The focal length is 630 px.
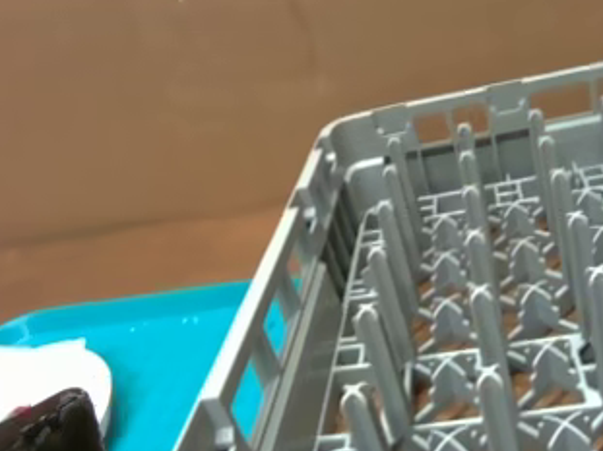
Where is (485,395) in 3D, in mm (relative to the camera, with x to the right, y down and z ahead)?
(68, 63, 228)

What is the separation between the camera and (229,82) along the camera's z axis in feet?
2.054

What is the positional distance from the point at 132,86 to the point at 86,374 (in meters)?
0.316

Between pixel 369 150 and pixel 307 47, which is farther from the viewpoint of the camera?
pixel 307 47

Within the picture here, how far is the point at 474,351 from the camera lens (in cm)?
35.4

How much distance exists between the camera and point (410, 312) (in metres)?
0.405

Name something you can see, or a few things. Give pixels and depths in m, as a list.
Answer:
- brown cardboard wall [171,6]: 0.604 m

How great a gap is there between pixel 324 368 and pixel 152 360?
0.522 ft

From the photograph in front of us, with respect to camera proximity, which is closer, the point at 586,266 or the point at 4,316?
the point at 586,266

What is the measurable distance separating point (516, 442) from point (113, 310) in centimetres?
38.2

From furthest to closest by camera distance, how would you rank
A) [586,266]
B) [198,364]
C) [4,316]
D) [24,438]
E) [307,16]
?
1. [4,316]
2. [307,16]
3. [198,364]
4. [586,266]
5. [24,438]

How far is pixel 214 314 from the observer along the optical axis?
503 millimetres

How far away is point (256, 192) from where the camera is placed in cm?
67.9

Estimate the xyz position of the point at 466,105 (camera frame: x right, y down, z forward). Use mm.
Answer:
(134, -98, 494)

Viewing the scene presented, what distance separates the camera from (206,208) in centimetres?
70.2

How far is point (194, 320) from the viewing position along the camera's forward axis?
0.508 m

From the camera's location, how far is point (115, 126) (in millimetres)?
681

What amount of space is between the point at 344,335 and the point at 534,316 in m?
0.124
